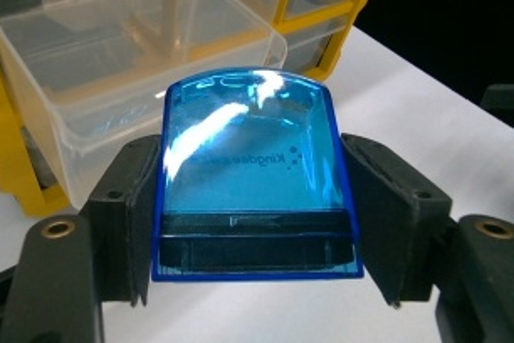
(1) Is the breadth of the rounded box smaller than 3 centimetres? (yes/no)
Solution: no
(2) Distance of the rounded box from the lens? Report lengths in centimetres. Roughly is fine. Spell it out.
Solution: nine centimetres
